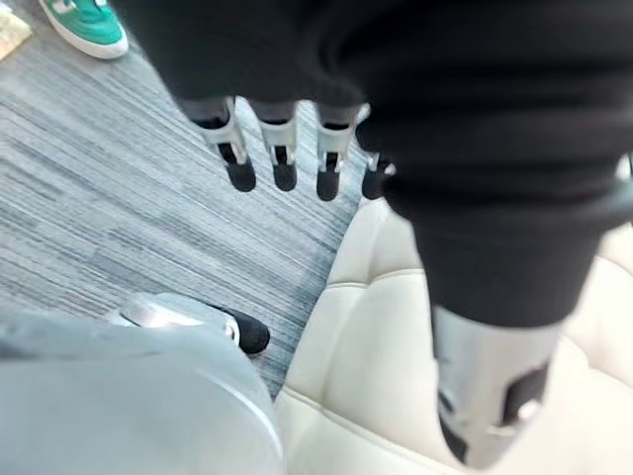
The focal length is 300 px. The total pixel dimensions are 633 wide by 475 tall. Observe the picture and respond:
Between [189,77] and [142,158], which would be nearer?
[189,77]

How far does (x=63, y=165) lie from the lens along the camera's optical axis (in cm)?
49.1

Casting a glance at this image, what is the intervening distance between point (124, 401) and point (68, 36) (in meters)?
0.708

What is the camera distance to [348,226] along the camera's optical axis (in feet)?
2.241

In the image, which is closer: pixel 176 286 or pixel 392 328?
pixel 392 328

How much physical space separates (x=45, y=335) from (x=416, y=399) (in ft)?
0.911

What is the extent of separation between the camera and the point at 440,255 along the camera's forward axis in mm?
65

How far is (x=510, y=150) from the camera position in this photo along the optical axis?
49 mm

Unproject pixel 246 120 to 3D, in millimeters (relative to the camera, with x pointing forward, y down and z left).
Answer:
(637, -272, 165)

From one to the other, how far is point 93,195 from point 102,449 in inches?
21.25

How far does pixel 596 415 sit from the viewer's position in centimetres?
31.0

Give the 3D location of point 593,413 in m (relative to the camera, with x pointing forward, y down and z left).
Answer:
(0.309, 0.173, -0.283)

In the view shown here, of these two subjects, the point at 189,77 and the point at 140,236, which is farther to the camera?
the point at 140,236

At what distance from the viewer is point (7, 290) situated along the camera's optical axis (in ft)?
1.417

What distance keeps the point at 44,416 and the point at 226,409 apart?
6.8 centimetres

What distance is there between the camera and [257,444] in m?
0.139

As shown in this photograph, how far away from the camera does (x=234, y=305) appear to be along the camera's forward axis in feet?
1.821

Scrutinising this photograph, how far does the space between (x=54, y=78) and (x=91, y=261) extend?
32.8cm

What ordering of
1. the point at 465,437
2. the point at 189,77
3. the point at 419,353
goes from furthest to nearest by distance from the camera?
the point at 419,353
the point at 465,437
the point at 189,77

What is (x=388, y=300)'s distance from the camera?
14.98 inches

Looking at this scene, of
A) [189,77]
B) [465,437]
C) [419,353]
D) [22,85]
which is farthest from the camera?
[22,85]

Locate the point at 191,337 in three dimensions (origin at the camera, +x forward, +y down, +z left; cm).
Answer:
(18.2, 5.5, 8.1)

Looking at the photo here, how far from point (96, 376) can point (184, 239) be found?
469 mm
